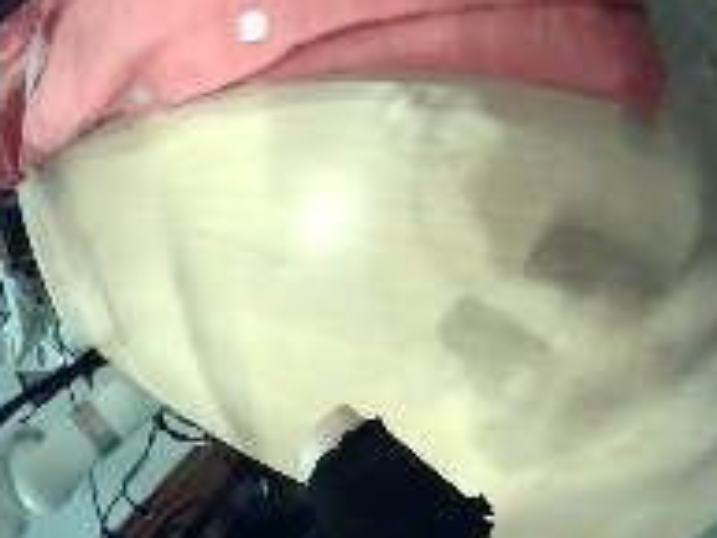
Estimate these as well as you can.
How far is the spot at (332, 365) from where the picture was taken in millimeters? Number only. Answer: 145
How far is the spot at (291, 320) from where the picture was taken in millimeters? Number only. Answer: 144
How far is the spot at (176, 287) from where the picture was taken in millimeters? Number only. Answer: 177
